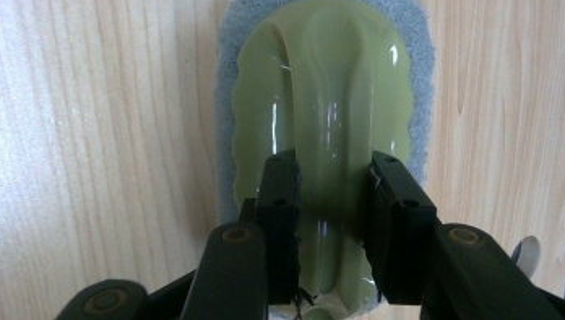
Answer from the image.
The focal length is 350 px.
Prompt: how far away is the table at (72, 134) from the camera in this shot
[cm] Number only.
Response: 13.9

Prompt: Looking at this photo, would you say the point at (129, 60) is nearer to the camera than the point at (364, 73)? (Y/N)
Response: N

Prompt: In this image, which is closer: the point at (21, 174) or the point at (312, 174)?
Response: point at (312, 174)

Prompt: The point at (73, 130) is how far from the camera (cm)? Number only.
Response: 13.9

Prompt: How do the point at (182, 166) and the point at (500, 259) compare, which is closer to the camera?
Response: point at (500, 259)

